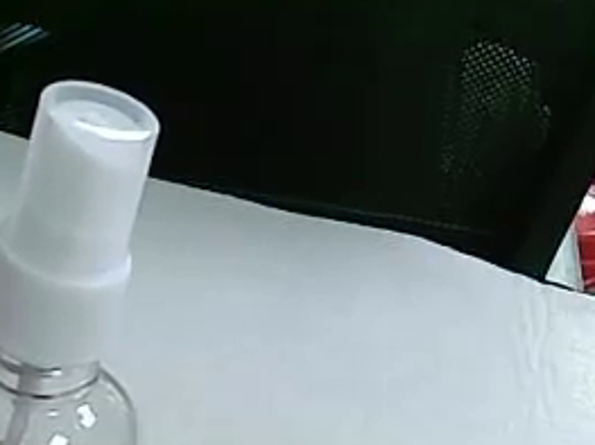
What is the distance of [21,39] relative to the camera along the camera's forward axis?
2.400 feet

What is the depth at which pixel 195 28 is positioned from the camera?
705 millimetres

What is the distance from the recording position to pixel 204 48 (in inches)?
27.97

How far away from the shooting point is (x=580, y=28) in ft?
2.10

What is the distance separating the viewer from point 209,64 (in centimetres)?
71.6

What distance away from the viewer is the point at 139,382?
0.39 metres

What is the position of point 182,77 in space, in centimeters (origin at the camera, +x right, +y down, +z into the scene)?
(-7.8, -9.8, 72.4)

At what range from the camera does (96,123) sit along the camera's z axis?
16.5 centimetres

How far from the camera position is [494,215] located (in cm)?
72.5

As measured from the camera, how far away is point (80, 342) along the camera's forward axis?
0.603 ft
